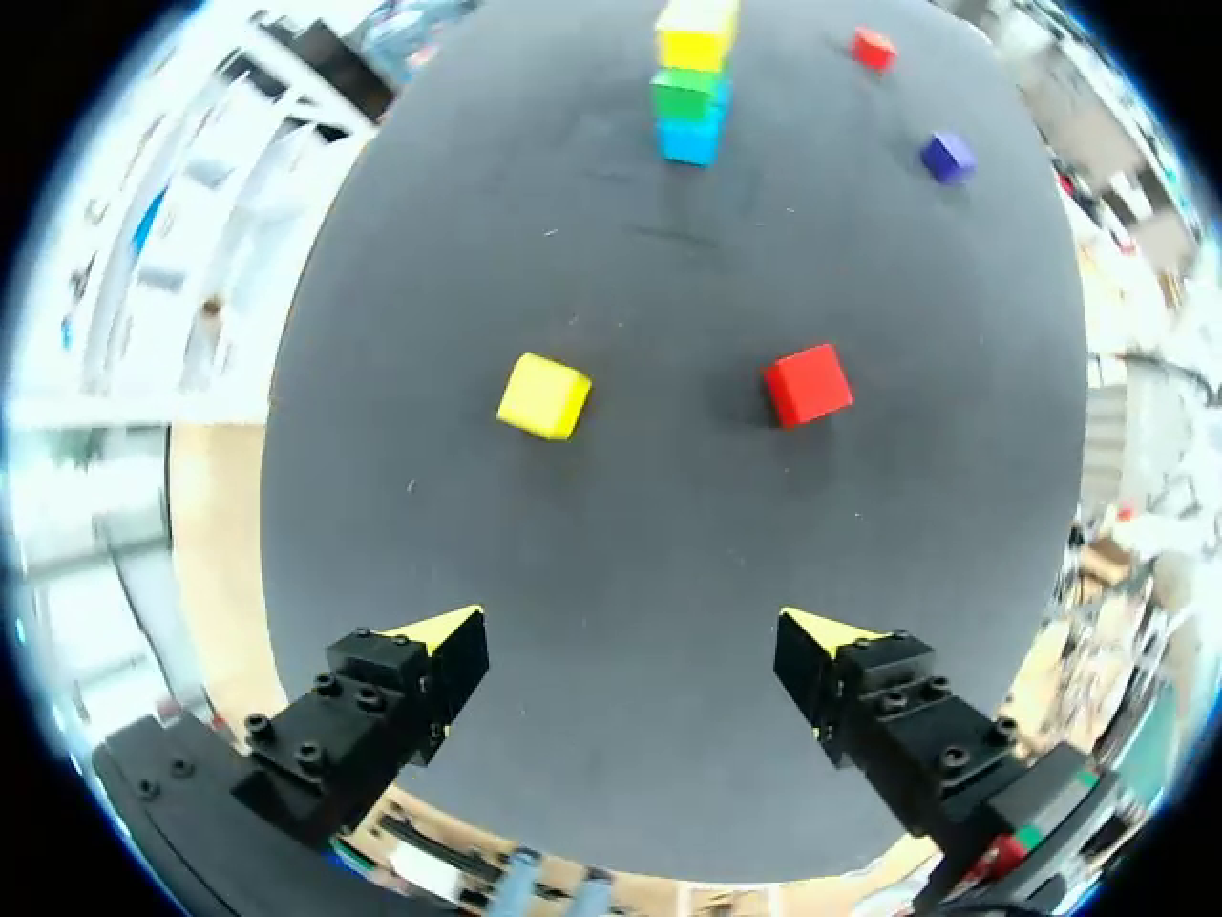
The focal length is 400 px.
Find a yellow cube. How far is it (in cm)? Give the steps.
Location: (545, 392)
Edge pixels: (530, 431), (557, 363)
Apparent span = √((557 - 530)² + (431 - 363)²) = 73 px
Actual span ≈ 3.4 cm
Distance from the camera = focal length × actual span / apparent span = 400 × 3.4 / 73 = 18.6 cm
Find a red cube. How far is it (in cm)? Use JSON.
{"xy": [808, 386], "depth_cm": 16.7}
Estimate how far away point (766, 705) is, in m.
0.21
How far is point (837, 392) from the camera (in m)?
0.17
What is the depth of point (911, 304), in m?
0.18
